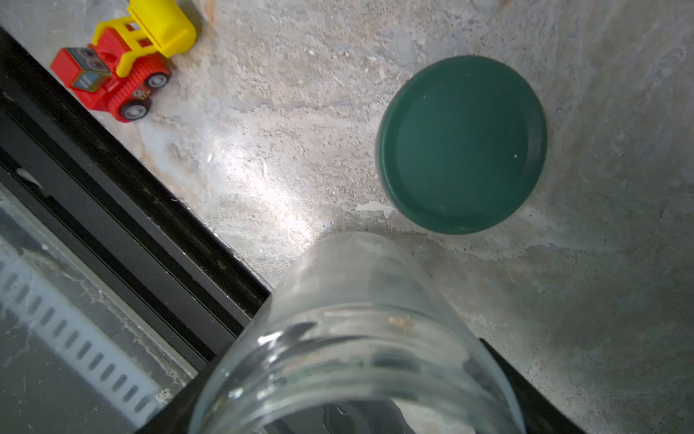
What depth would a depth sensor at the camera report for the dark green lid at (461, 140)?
About 5.0 in from the camera.

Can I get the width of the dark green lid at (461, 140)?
roughly 3.4 in

